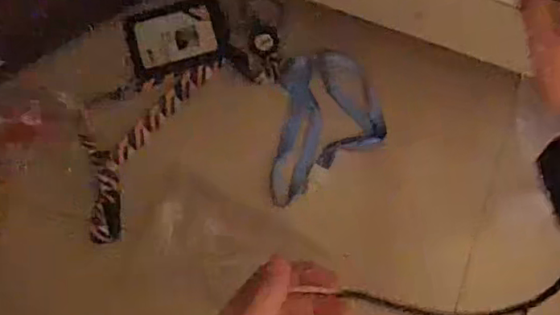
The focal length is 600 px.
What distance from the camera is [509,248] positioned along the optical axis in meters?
0.65

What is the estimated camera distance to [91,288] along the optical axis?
1.922 ft

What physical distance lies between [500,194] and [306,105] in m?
0.23

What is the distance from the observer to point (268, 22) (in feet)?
2.09

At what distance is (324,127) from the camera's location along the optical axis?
25.71 inches

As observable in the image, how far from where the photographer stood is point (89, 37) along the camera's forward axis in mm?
628

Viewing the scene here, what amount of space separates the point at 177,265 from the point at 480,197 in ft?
1.08

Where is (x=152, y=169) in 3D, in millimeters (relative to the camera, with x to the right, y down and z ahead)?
(-132, 13, 637)

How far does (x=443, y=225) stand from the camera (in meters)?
0.66

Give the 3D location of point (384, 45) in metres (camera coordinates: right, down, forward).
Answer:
(0.111, -0.119, 0.638)

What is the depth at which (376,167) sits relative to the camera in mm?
662

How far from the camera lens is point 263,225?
2.092 feet

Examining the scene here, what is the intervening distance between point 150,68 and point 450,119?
12.69 inches

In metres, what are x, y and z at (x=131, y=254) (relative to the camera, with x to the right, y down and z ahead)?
(-0.148, 0.097, 0.611)

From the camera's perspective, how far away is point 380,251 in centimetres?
66.9

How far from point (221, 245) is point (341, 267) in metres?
0.14

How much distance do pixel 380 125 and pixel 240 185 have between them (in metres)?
0.17

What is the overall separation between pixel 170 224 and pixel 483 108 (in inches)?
13.72
